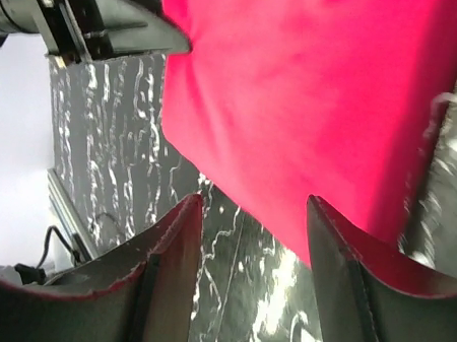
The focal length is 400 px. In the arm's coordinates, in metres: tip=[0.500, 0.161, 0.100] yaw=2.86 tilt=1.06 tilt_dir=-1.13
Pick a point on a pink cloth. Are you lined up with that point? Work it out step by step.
Pink cloth: at (329, 17)
Going straight down, the gripper lands at: (354, 178)
Error right in the picture ≈ -0.020 m
Error up in the picture ≈ 0.076 m
Picture right, in the arm's axes = (cos(yaw), sin(yaw)) = (cos(2.86), sin(2.86)) = (-0.961, 0.278)
Picture up, in the arm's axes = (-sin(yaw), cos(yaw)) = (-0.278, -0.961)
Move = error right × picture right + error up × picture up = -0.020 × (-0.961, 0.278) + 0.076 × (-0.278, -0.961) = (-0.002, -0.079) m
New position = tip + move = (0.500, 0.161) + (-0.002, -0.079) = (0.498, 0.082) m
Distance to move = √((-0.002)² + (-0.079)²) = 0.079 m
Lined up (within 0.02 m)? 0.079 ≥ 0.02, so no
